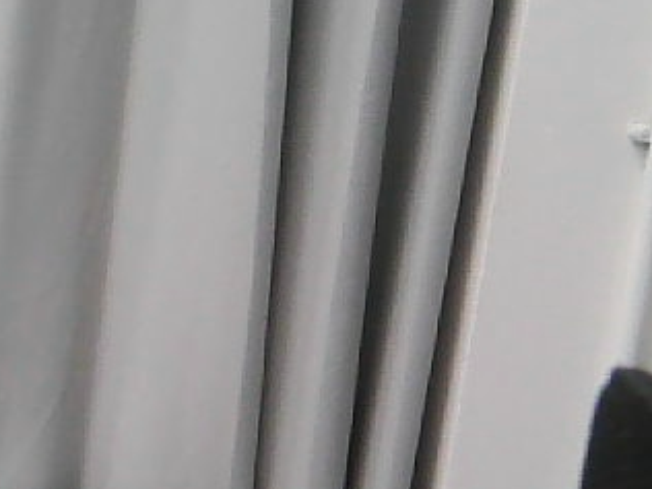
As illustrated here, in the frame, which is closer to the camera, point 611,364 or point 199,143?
point 199,143

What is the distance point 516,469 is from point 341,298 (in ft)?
0.666

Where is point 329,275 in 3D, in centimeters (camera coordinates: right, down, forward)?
(0.2, 2.4, 78.2)

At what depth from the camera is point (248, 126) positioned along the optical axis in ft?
2.442

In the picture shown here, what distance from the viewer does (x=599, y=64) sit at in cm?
77.6

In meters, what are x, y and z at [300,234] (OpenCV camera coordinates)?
(-0.020, -0.008, 0.782)

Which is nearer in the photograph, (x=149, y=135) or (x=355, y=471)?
(x=149, y=135)

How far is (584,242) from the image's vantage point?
0.804 meters

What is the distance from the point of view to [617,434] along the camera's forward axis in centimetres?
11.6

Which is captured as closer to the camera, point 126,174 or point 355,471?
point 126,174

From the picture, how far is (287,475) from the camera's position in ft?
2.711

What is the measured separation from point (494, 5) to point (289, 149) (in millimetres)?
191

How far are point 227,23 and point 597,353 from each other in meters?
0.386

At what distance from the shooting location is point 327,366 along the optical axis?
0.798 metres

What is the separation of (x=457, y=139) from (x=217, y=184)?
18.6cm

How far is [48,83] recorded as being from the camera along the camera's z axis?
2.423ft

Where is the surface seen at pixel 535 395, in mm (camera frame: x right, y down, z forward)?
(164, 117, 829)

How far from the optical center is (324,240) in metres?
0.778

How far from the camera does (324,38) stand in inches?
29.53

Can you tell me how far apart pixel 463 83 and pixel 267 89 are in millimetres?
150

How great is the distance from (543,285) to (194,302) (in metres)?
0.271
